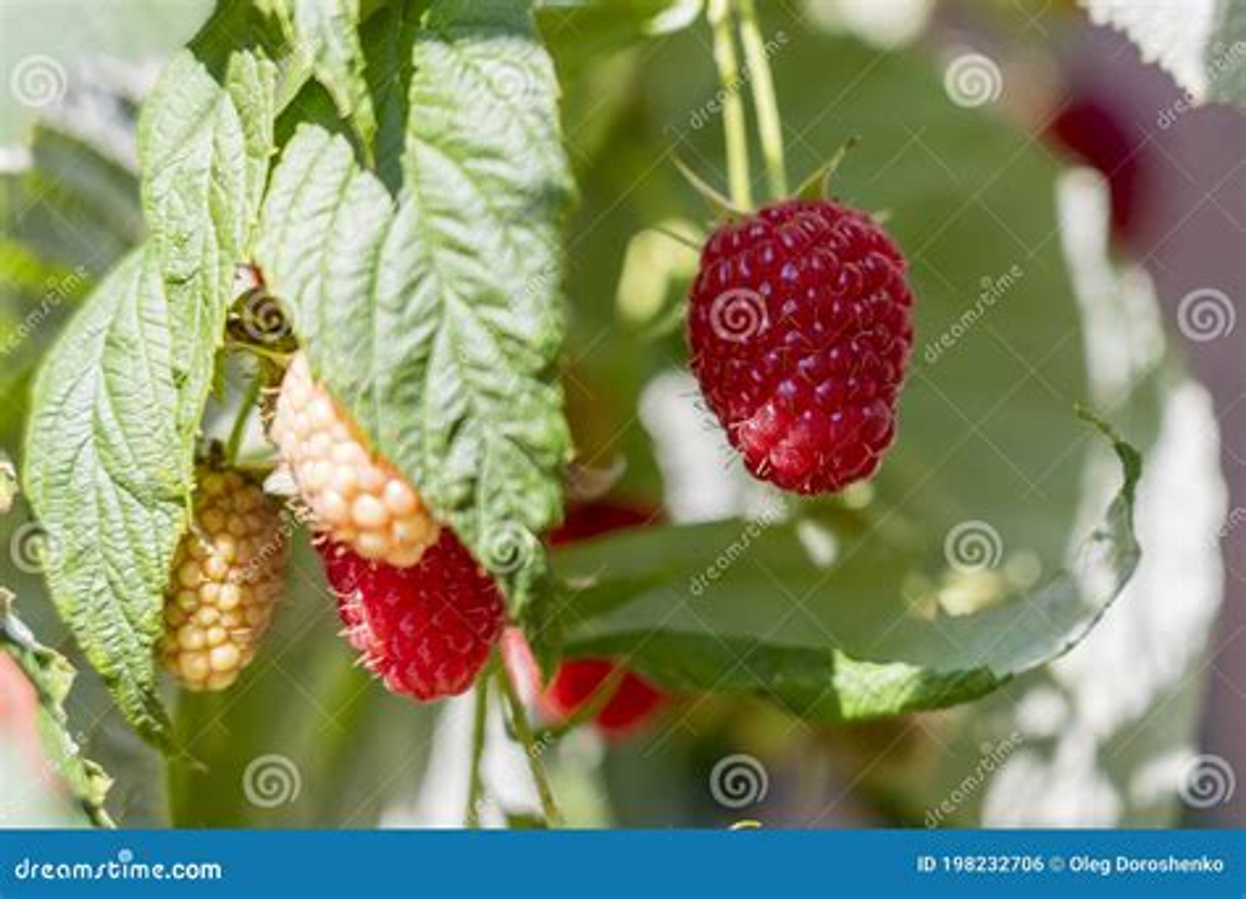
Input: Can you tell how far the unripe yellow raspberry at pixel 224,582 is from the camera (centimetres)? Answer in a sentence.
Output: Looking through the camera, the unripe yellow raspberry at pixel 224,582 is about 25.8 cm away.
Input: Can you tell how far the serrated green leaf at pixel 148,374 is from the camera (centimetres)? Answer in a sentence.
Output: Looking through the camera, the serrated green leaf at pixel 148,374 is about 24.5 cm away.
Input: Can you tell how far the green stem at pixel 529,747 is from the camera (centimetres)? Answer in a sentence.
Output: Looking through the camera, the green stem at pixel 529,747 is about 26.7 cm away.
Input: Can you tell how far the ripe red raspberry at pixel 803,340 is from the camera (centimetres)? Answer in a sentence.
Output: Looking through the camera, the ripe red raspberry at pixel 803,340 is about 25.9 cm away.
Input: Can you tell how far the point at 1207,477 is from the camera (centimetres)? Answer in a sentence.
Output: Looking through the camera, the point at 1207,477 is about 31.6 cm away.
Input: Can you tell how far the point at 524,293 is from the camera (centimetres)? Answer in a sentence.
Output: Looking through the camera, the point at 524,293 is about 22.8 cm away.
